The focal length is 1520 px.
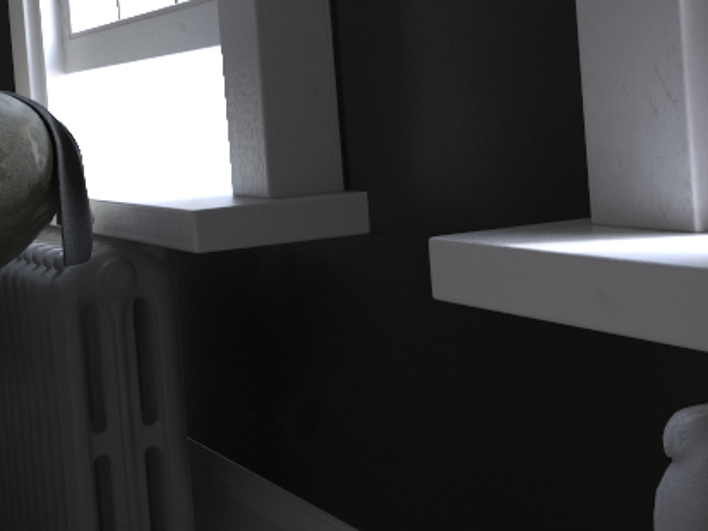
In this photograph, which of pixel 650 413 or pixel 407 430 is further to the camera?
pixel 407 430

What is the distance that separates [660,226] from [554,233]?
109 mm

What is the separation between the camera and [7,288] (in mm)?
3241

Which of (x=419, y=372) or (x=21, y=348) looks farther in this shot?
(x=21, y=348)

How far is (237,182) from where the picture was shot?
8.50 ft

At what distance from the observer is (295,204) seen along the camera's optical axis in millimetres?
2400

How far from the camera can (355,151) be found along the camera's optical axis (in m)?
2.47

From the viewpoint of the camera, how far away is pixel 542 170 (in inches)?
77.0

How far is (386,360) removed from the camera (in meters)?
2.46

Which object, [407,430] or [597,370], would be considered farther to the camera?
[407,430]

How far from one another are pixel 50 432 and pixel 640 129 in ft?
5.74

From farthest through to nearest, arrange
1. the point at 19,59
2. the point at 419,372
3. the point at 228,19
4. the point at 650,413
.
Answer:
the point at 19,59 → the point at 228,19 → the point at 419,372 → the point at 650,413

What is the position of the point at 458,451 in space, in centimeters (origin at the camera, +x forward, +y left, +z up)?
(226, -15, -27)

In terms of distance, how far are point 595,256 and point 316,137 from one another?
120 cm

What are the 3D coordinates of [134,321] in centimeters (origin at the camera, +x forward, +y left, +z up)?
(308, 44, -11)

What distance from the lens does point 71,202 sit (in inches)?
92.5

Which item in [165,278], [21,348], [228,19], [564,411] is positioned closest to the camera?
[564,411]

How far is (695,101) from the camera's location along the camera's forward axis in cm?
144

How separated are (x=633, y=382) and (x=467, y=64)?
0.53 metres

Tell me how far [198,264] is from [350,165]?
0.86 metres

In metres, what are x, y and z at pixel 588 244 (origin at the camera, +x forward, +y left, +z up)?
(1.43, -0.22, 0.02)

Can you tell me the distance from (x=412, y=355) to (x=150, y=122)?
198cm

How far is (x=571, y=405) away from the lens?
1962 mm
